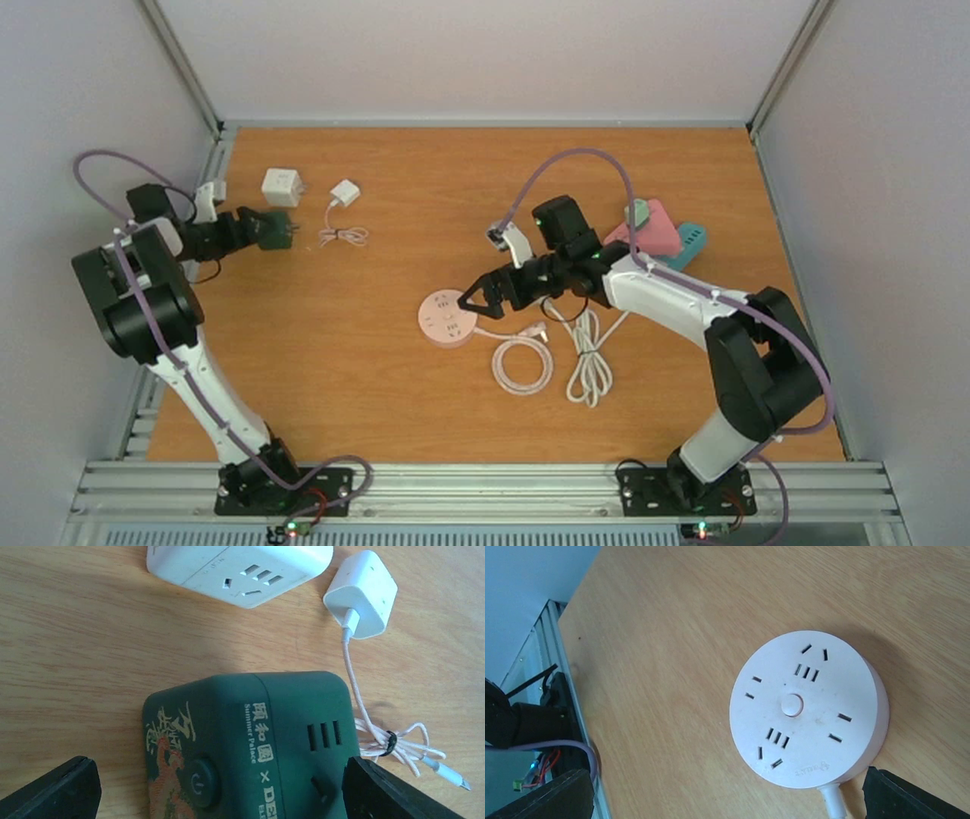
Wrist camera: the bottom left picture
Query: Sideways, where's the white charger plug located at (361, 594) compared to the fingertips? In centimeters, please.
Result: right by 8
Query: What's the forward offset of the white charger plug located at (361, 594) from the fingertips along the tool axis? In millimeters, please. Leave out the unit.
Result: 123
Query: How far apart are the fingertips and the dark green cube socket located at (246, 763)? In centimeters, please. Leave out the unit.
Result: 2
